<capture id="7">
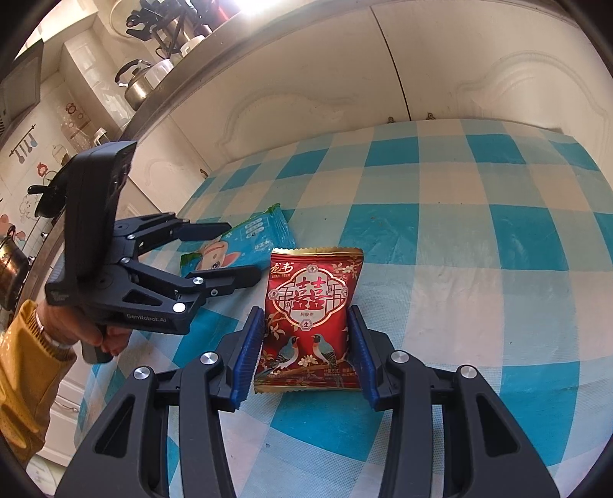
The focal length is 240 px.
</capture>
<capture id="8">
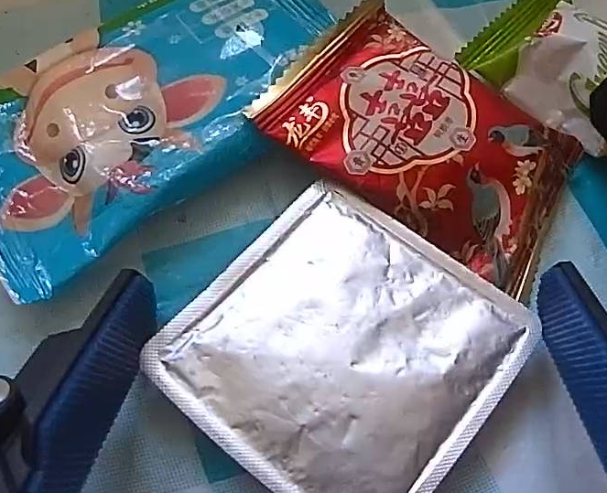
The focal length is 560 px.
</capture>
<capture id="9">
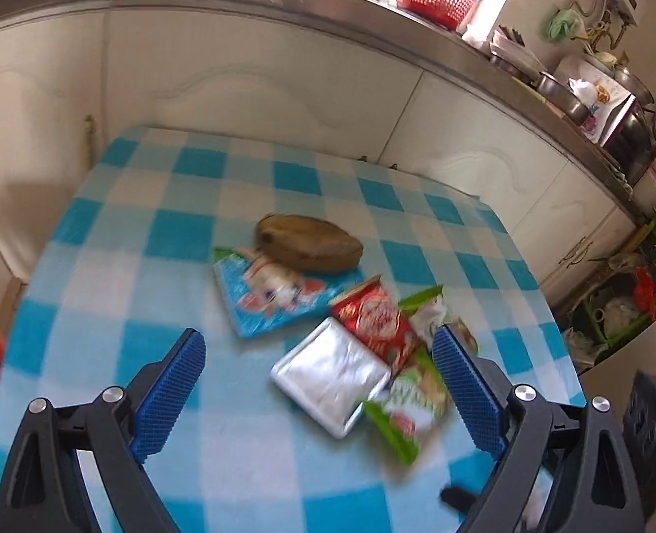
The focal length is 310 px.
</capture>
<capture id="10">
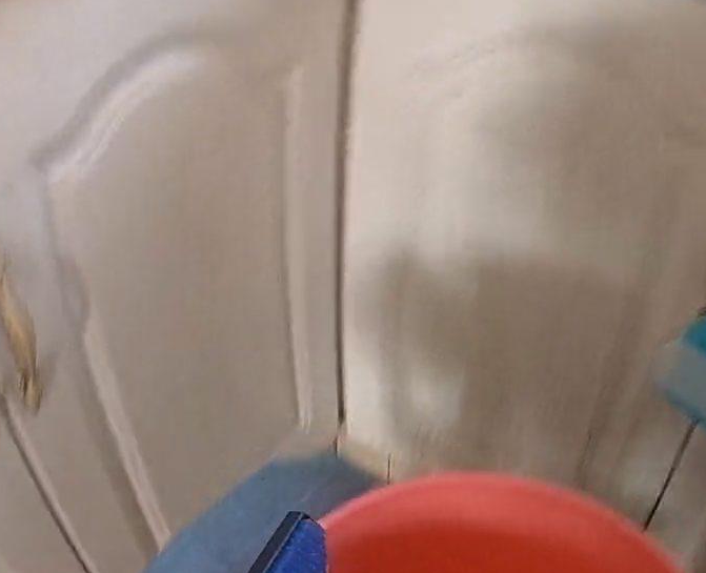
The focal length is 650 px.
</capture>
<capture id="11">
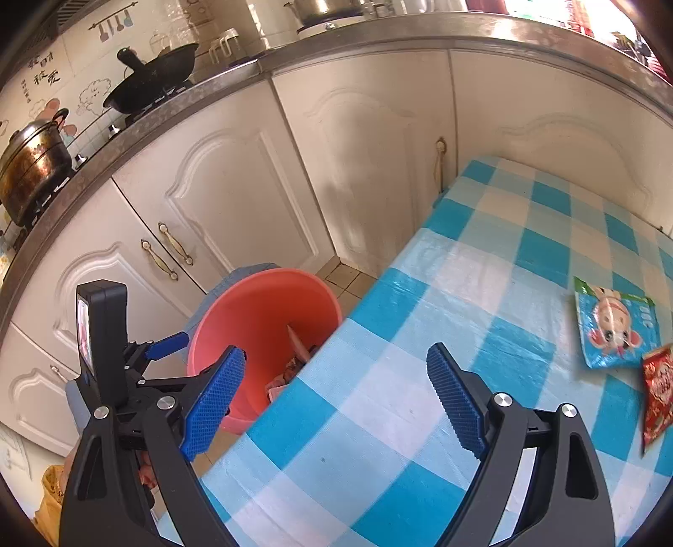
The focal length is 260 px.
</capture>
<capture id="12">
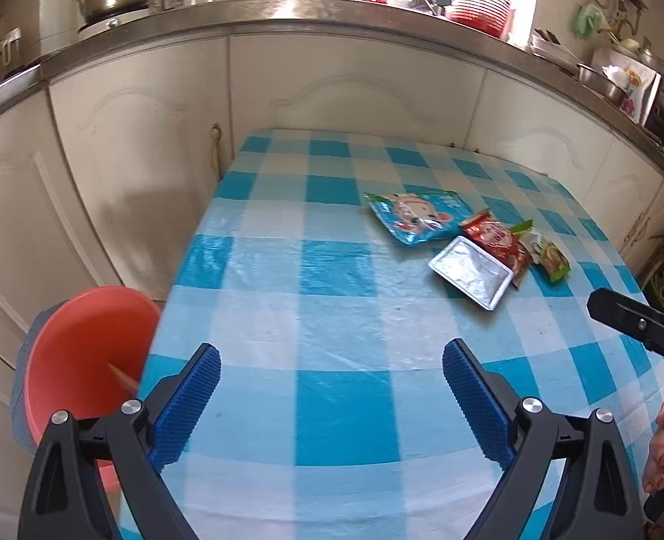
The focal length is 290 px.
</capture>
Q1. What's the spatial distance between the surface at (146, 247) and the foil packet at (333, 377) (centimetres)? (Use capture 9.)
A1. About 17.4 cm apart.

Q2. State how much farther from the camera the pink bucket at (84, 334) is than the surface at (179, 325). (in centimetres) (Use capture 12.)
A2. The pink bucket at (84, 334) is 9.6 cm farther back.

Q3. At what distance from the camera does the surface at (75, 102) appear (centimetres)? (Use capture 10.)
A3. 39.5 cm or so.

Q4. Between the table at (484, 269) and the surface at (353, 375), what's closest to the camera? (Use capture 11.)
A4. Pretty sure it's the surface at (353, 375).

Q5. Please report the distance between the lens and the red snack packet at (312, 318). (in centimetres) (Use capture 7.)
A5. Looks like 11.0 cm.

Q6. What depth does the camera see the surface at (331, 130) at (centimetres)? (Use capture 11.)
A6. Its depth is about 49.5 cm.

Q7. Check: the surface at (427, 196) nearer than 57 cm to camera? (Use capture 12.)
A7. yes

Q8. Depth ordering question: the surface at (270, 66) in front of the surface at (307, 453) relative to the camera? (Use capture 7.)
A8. no

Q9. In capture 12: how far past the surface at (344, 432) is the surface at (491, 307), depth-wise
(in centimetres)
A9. Looks like 5.8 cm.

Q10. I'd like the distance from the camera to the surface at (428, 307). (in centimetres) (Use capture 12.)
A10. About 20.3 cm from the camera.

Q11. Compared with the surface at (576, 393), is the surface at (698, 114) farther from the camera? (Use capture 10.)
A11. no

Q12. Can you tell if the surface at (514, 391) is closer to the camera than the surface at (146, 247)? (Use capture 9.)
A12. yes

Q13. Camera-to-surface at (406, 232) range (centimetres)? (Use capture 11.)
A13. Roughly 59.2 cm.

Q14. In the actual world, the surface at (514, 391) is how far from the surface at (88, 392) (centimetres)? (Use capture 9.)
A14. roughly 21.1 cm

